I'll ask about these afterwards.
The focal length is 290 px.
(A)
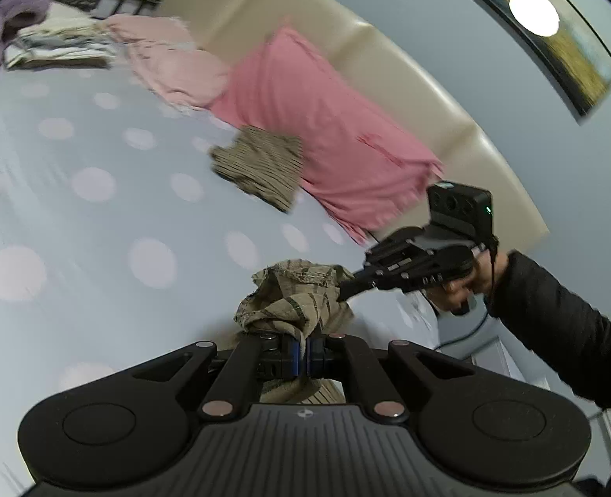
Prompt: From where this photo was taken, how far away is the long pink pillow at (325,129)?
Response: around 29.0 in

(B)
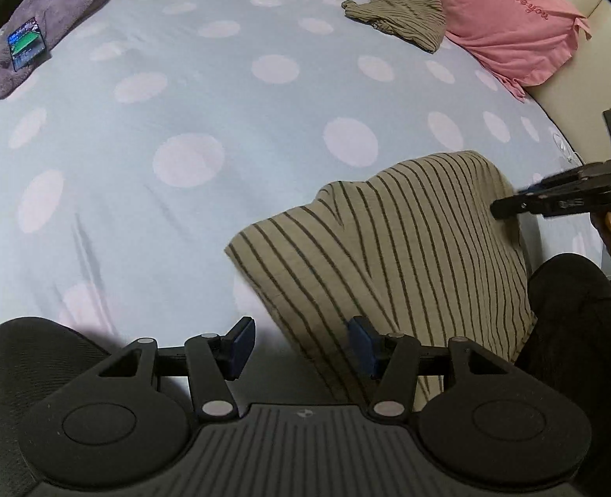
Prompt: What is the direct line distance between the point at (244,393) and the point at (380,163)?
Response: around 10.0 in

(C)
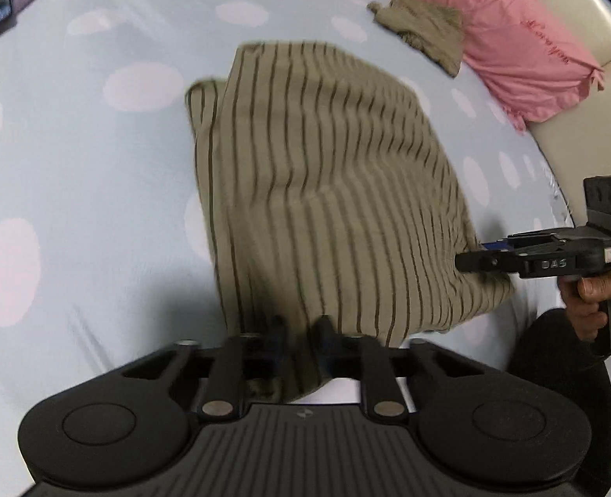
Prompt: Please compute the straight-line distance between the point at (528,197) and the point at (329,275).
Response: around 19.1 in

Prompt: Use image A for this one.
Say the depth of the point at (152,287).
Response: around 12.5 in

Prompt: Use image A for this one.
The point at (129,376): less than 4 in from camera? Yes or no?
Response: yes

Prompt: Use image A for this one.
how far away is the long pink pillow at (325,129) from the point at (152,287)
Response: around 23.8 in

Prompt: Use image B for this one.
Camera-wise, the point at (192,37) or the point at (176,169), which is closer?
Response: the point at (176,169)

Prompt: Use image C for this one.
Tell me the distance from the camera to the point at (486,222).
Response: around 12.6 in

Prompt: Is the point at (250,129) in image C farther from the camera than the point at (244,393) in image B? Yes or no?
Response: no

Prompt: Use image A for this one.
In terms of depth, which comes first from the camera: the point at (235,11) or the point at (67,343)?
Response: the point at (67,343)

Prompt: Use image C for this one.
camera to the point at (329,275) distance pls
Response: around 6.2 in

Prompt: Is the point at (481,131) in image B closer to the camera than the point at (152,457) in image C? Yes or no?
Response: no

